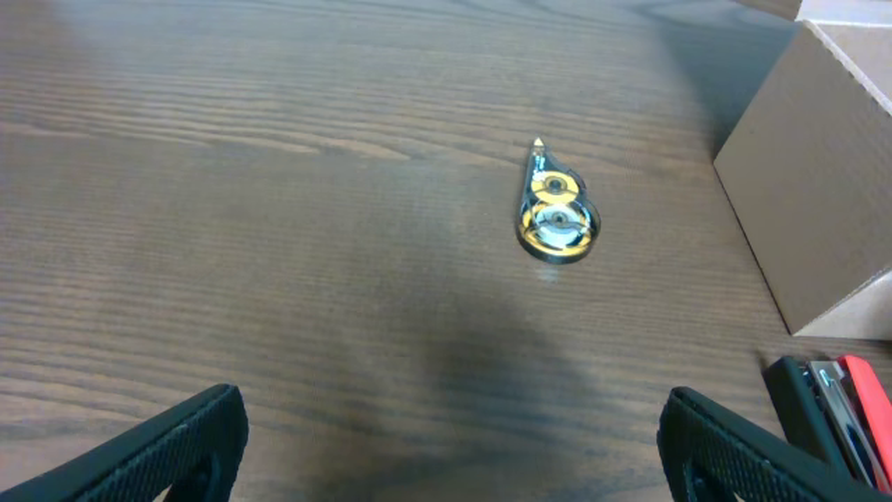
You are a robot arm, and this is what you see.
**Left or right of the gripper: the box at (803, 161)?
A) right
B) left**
A

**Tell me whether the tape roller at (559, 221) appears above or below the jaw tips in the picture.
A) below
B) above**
B

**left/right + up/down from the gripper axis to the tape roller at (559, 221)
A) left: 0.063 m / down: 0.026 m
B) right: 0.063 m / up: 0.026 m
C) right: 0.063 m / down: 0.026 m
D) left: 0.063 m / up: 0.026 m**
C

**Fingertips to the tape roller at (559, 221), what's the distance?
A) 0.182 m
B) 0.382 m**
A

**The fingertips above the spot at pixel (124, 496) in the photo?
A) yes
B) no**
A

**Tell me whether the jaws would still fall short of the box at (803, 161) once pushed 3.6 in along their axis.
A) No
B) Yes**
B

